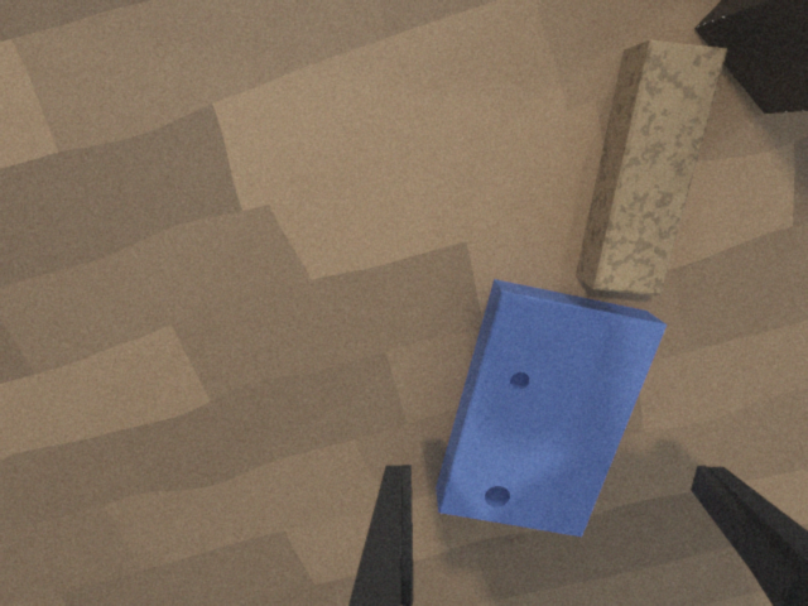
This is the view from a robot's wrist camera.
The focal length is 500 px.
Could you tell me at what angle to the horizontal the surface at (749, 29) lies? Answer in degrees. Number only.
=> 90
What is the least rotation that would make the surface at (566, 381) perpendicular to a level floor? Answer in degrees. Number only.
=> 90
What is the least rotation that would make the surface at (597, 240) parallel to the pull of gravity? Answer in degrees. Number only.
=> 1
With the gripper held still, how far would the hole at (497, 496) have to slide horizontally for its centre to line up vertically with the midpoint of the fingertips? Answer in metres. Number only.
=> 0.033
